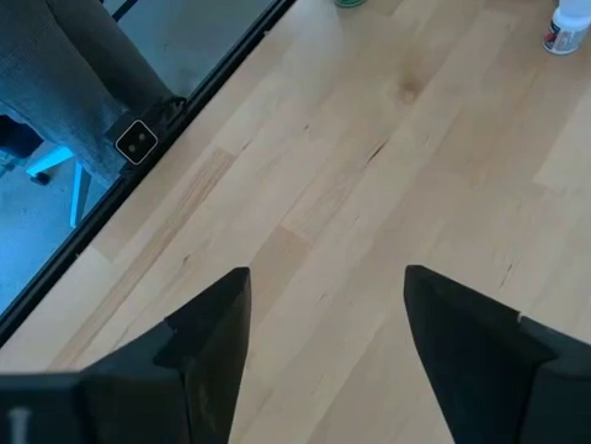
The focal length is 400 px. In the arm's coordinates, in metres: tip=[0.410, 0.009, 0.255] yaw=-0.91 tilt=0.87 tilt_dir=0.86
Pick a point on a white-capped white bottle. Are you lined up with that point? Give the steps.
White-capped white bottle: at (575, 20)
Spot straight below the gripper: (375, 386)
Offset right in the picture ≈ 0.223 m
Offset up in the picture ≈ 0.319 m
Picture right, in the arm's axes = (cos(yaw), sin(yaw)) = (cos(-0.91), sin(-0.91)) = (0.614, -0.790)
Picture up, in the arm's axes = (-sin(yaw), cos(yaw)) = (0.790, 0.614)
Move = offset right × picture right + offset up × picture up = 0.223 × (0.614, -0.790) + 0.319 × (0.790, 0.614) = (0.389, 0.020) m
New position = tip + move = (0.410, 0.009) + (0.389, 0.020) = (0.799, 0.029) m
Distance to move = √(0.389² + 0.020²) = 0.390 m
Lined up (within 0.02 m)? 0.390 ≥ 0.02, so no
